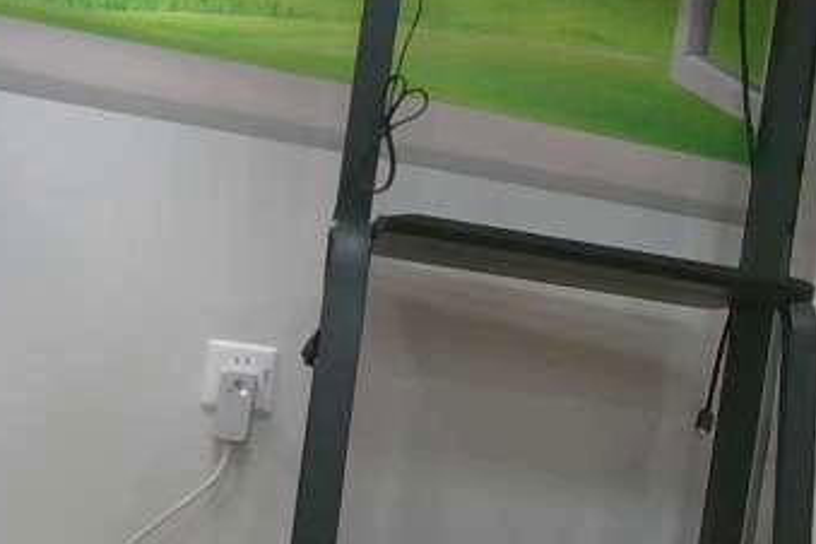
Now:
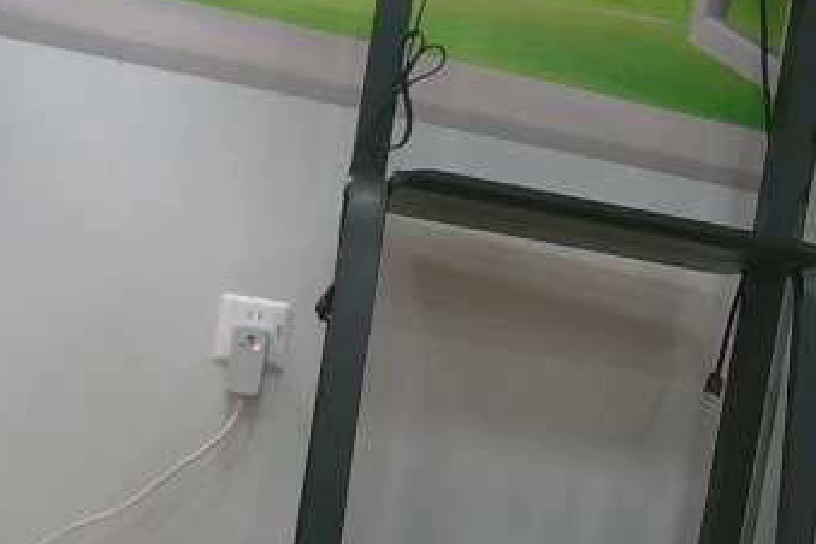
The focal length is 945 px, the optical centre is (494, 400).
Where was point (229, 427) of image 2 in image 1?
[217, 473]
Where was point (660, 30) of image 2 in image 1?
[642, 68]
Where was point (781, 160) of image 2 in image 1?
[764, 196]
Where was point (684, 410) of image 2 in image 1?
[676, 447]
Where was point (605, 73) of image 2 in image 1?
[588, 111]
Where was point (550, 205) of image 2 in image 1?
[534, 247]
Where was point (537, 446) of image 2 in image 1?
[529, 485]
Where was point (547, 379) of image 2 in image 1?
[537, 417]
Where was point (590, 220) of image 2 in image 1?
[575, 260]
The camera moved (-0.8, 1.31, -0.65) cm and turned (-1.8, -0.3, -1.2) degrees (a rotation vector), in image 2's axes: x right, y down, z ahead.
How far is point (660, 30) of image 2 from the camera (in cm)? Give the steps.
Same point in image 1: (642, 68)
Lens distortion: small
With the camera's turn undone = (642, 68) rotated by (1.8, 0.3, 1.2) degrees = (656, 37)
Disparity in y = 37 - 30 = 7 px, too small to triangulate
Estimated depth ≈ 126.5 cm
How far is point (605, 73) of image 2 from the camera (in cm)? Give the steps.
Same point in image 1: (588, 111)
Lens distortion: small
With the camera's turn undone = (588, 111) rotated by (1.8, 0.3, 1.2) degrees = (600, 80)
Disparity in y = 80 - 73 = 7 px, too small to triangulate
Estimated depth ≈ 125.3 cm
